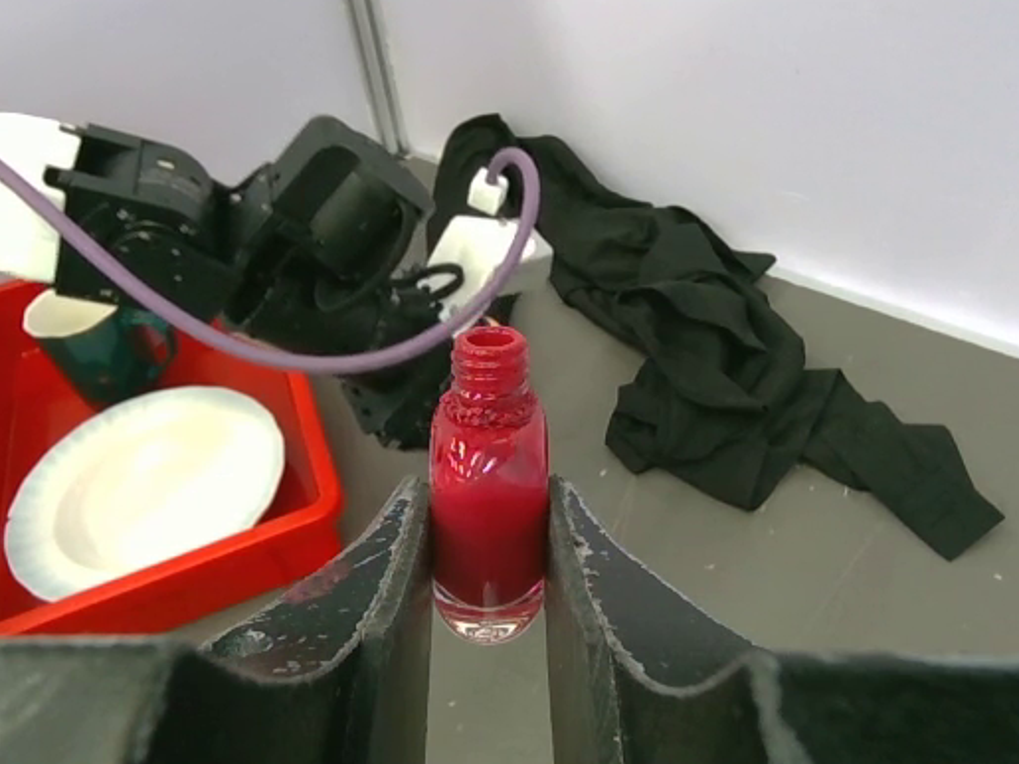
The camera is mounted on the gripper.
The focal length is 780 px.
Query: Can you see whether the red polish bottle at pixel (x=489, y=450) or the green mug at pixel (x=99, y=343) is farther from the camera?
Result: The green mug.
Query: The red polish bottle at pixel (x=489, y=450) — how wide is it in reality, in cm? Roughly is fine. Spell it out.
Result: Two centimetres.
Query: The red polish bottle at pixel (x=489, y=450) length, in cm? Roughly is fine. Spell it out.
Result: Six centimetres.
Query: What's the distance from my viewpoint to the red tray at pixel (x=6, y=402), in cm? Roughly is fine. Spell it out.
Result: Seventy-three centimetres.
